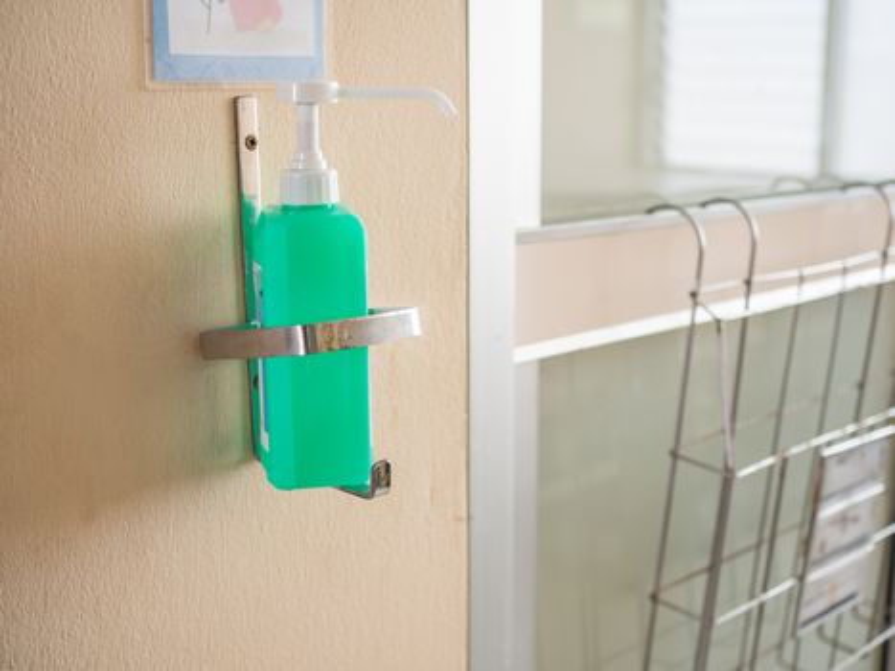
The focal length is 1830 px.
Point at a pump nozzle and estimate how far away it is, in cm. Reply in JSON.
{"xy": [307, 148], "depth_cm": 106.5}
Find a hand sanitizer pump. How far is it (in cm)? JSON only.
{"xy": [313, 315], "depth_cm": 105.1}
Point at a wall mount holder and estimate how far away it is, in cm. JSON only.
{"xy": [299, 334], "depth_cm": 103.3}
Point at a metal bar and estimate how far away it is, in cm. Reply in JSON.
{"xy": [246, 242], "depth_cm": 110.9}
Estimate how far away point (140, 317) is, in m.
1.074
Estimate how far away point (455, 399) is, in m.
1.261
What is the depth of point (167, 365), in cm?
109.1
